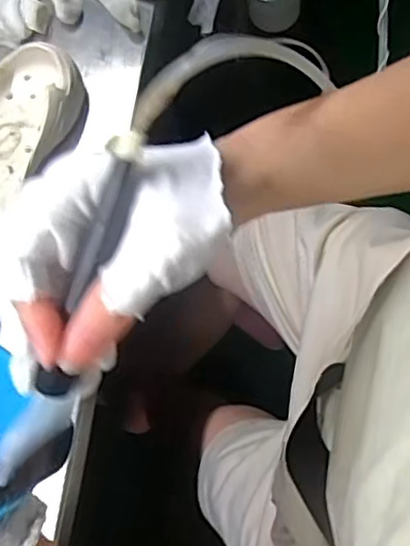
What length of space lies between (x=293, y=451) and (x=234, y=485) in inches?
9.32

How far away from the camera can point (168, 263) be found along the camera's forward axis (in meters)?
0.238

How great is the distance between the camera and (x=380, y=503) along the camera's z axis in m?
0.273

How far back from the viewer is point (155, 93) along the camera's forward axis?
0.238 metres

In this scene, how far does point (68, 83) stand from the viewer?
0.551 meters

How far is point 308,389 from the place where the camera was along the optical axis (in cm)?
61.3

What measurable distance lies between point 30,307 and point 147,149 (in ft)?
0.265

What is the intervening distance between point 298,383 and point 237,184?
0.389 metres

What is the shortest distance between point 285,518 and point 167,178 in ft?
0.943

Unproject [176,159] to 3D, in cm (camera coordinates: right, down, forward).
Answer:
(-1.2, -4.8, 26.0)

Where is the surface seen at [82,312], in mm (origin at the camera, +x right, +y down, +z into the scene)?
(-47, 14, 252)

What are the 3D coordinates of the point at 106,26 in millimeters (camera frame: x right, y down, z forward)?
(-98, -244, 598)

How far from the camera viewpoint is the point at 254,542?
0.600m

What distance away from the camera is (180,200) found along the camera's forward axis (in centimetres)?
24.6

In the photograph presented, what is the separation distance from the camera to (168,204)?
24.5 centimetres

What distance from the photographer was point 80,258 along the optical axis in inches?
9.98
